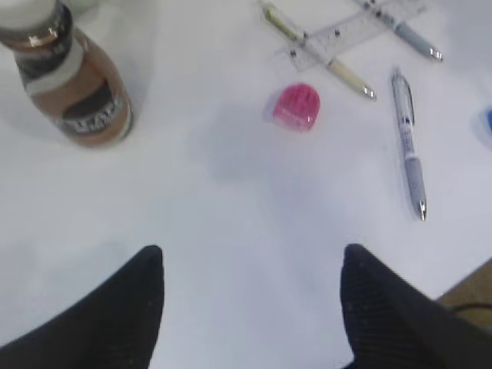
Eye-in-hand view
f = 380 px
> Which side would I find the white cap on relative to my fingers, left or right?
left
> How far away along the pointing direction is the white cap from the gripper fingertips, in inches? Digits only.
3.3
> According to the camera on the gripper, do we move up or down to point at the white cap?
up
